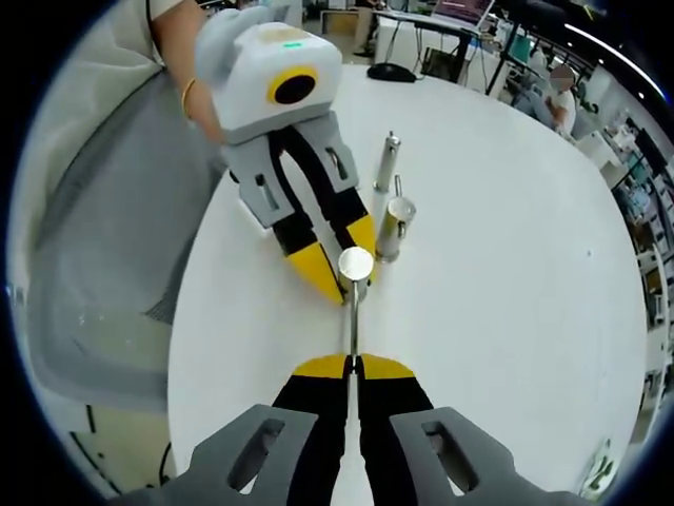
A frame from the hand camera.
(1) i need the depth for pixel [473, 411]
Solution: ~13.8cm.
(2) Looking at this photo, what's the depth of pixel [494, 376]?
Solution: ~15.1cm.
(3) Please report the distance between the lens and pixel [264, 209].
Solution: ~12.5cm.
